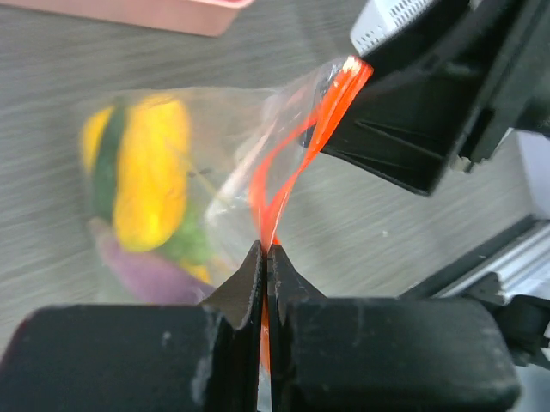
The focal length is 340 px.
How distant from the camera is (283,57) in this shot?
433 mm

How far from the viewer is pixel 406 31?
202 mm

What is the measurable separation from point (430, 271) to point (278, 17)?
0.43m

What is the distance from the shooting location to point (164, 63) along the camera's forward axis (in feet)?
1.23

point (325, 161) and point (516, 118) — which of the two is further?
point (325, 161)

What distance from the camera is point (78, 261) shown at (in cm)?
34.1

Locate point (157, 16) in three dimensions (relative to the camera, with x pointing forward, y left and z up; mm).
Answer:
(338, 120, 193)

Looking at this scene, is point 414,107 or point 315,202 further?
point 315,202

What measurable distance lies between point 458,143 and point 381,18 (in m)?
0.30

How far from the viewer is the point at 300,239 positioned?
0.44 metres

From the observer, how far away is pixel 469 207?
56.7cm

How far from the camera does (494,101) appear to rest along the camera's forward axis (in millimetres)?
146

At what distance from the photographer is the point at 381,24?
15.64 inches

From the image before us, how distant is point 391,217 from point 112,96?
0.40 m

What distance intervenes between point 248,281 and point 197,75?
1.152ft

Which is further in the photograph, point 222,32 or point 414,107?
point 222,32

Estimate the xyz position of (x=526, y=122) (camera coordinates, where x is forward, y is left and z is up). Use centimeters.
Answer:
(16.4, -12.3, 4.2)
